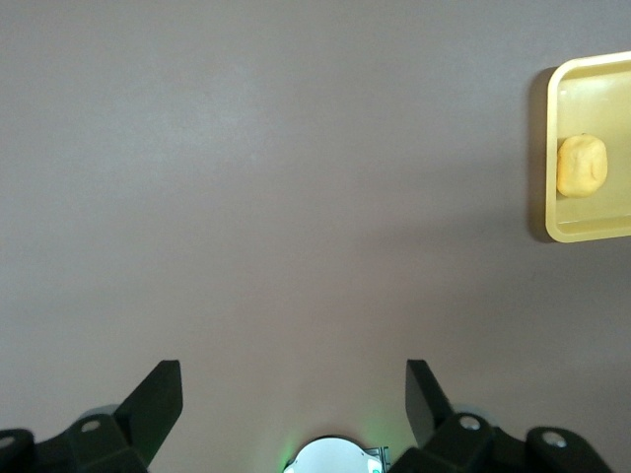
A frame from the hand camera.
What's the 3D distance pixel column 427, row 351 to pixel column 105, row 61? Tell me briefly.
68.5 centimeters
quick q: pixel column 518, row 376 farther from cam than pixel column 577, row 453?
yes
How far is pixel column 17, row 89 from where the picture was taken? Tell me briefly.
It's roughly 57.9 centimeters from the lens.
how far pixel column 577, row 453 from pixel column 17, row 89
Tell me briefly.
That's roughly 76.9 centimeters.
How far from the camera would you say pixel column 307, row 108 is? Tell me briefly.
Close to 57.2 centimeters.
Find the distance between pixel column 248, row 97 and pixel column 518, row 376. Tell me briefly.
The distance is about 64.1 centimeters.
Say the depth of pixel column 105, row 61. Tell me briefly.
I'd say 56.6 centimeters.
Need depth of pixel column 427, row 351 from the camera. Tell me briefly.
65.0 centimeters or so.
